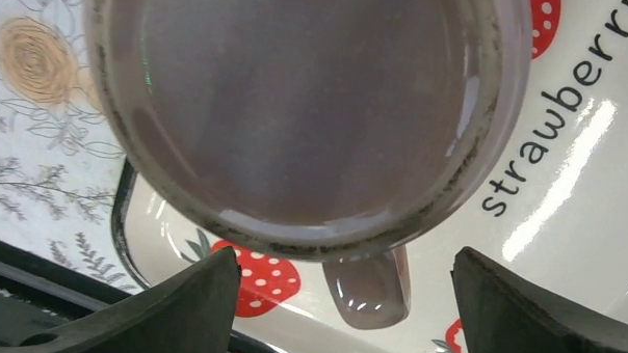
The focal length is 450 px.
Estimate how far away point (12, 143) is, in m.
0.23
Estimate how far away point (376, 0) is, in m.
0.07
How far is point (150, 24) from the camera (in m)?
0.08
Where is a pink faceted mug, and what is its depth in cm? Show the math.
Position in the image: (311, 71)
Edges: (119, 138), (507, 138)
Size in the image = 507 - 119 = 388 px
Real size ≈ 7.4 cm
Depth = focal length × real size / size in the image = 450 × 7.4 / 388 = 8.6 cm
